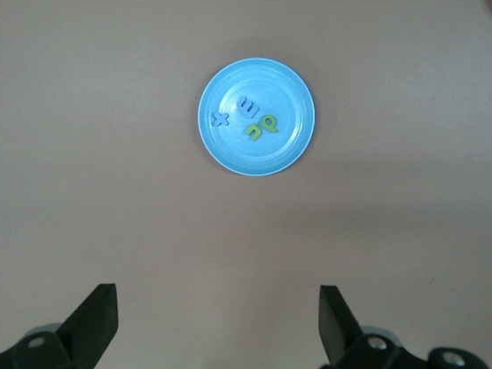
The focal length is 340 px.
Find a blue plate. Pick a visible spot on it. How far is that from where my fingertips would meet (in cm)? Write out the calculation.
Where the fingertips would meet: at (217, 304), depth ≈ 16.4 cm
Blue plate: at (254, 157), depth ≈ 61.4 cm
Forward = object depth - fingertip depth = 61.4 - 16.4 = 45.0 cm
Right of the fingertips ≈ 3.8 cm
Down from the fingertips ≈ -9.4 cm
Straight-line distance = √(forward² + right² + down²) = √(45.0² + 3.8² + (-9.4)²) = 46.1 cm
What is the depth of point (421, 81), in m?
0.59
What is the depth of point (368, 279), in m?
0.65
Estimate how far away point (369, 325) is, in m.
0.67
